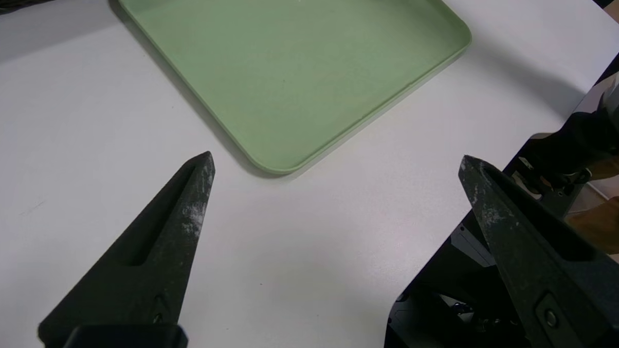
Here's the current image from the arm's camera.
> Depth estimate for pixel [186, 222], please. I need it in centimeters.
9.6 centimeters from the camera.
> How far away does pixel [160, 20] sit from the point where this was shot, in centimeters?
It's roughly 33.5 centimeters from the lens.
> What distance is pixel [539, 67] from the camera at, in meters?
Close to 0.492 meters.
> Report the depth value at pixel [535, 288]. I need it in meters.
Its depth is about 0.082 meters.
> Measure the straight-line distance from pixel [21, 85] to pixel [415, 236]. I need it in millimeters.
Straight line: 369 millimeters.
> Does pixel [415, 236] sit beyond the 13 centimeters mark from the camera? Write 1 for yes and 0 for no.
1
